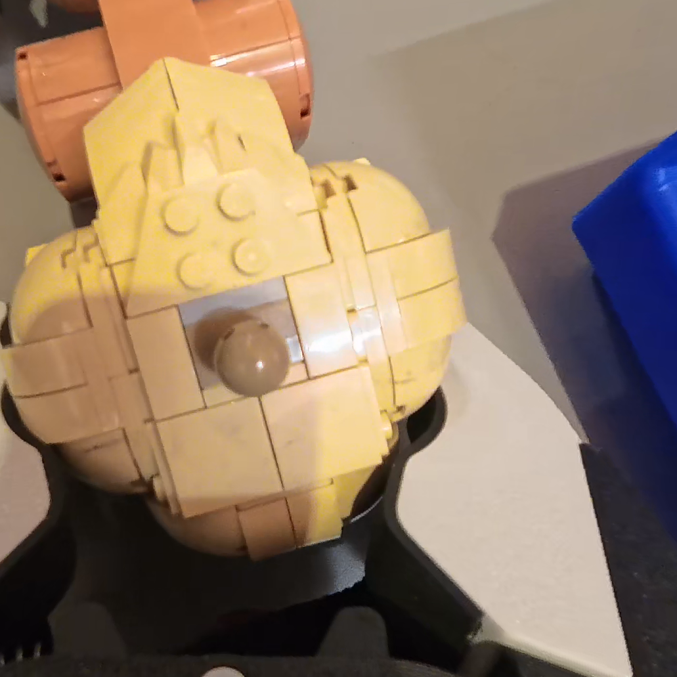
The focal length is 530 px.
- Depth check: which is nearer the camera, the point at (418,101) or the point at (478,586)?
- The point at (478,586)
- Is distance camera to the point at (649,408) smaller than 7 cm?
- No
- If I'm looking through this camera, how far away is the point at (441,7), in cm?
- 18.7 cm
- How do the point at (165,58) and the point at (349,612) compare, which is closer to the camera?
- The point at (349,612)
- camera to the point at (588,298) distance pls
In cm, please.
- 17.2 cm
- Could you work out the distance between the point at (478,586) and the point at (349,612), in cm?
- 1.7 cm
